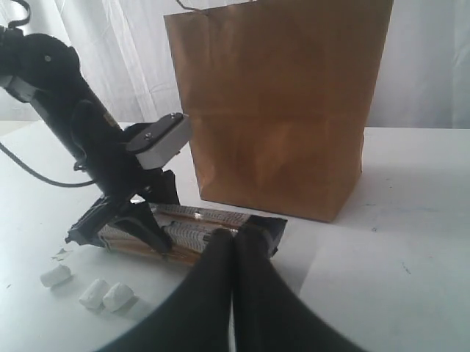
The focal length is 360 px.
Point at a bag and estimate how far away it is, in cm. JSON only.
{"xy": [279, 110], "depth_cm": 43.4}
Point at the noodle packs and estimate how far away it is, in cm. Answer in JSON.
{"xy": [191, 227], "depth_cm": 38.3}
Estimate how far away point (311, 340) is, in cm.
6.3
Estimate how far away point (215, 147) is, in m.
0.514
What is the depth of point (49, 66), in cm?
35.8
